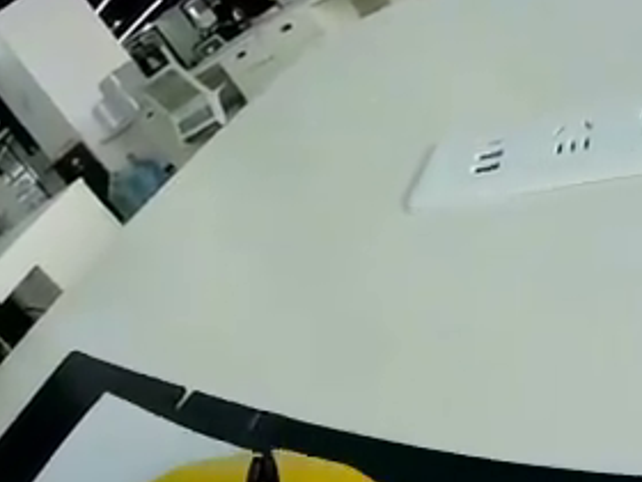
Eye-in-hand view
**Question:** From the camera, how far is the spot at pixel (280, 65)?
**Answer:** Roughly 247.4 centimeters.

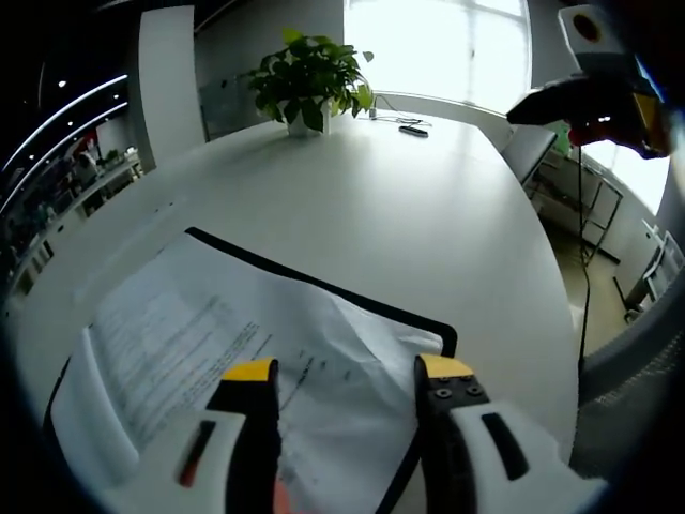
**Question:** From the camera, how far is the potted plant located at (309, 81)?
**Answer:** Roughly 44.8 centimeters.

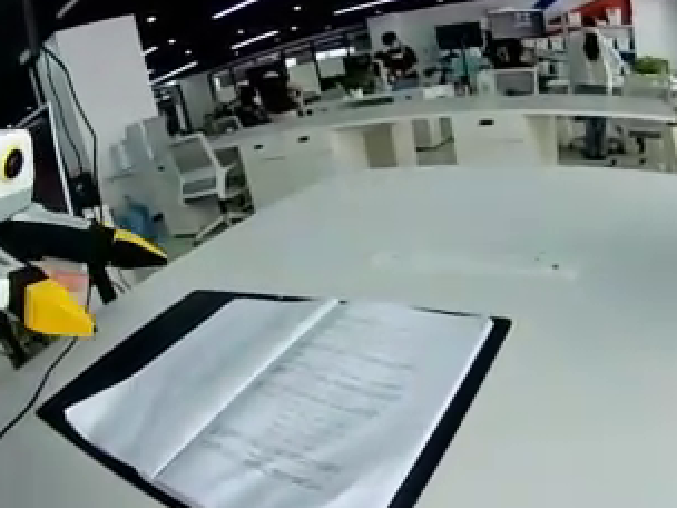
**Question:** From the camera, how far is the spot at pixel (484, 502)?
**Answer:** Roughly 25.7 centimeters.

